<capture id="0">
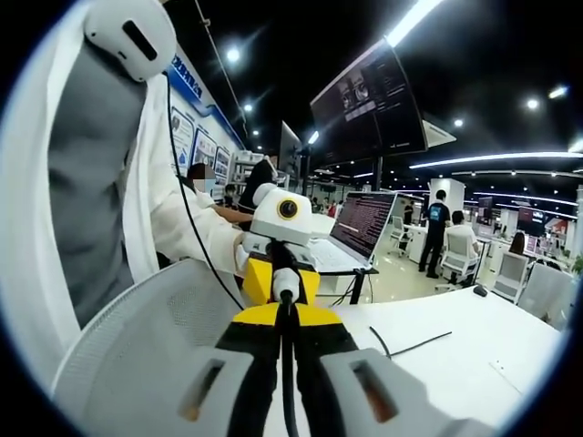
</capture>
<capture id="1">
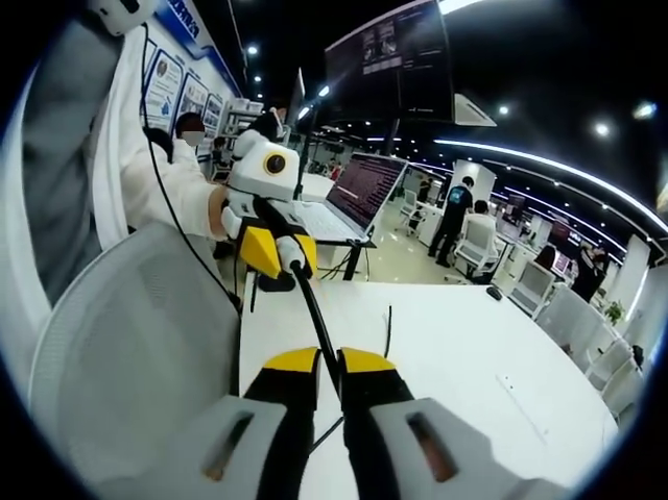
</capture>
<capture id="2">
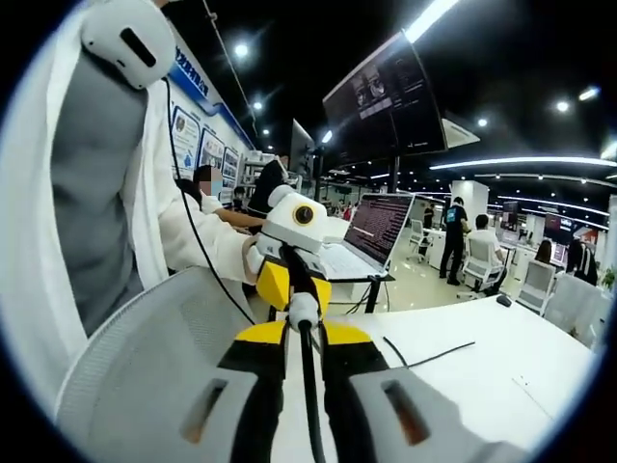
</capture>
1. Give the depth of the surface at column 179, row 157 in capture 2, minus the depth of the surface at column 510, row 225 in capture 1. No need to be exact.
-808 mm
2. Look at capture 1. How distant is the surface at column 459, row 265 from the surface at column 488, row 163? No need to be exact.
3550 mm
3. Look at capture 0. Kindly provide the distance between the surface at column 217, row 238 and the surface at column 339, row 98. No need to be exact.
676 mm
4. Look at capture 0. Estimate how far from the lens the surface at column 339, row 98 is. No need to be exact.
622 mm
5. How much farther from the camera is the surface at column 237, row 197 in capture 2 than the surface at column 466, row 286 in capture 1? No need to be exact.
2867 mm
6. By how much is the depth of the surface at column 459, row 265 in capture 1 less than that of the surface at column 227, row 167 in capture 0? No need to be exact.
515 mm
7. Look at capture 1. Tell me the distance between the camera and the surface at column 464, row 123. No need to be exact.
2695 mm
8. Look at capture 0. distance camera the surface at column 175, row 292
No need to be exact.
206 mm
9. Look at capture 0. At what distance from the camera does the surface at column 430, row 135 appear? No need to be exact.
2367 mm
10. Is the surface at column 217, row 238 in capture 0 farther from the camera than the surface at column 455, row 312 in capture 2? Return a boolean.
False
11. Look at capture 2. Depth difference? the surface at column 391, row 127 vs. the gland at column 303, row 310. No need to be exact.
380 mm
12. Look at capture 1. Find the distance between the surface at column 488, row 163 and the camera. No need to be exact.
4386 mm
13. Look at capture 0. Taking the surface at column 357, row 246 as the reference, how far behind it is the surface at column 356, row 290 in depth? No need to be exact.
103 mm
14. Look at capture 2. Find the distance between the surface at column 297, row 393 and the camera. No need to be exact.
285 mm
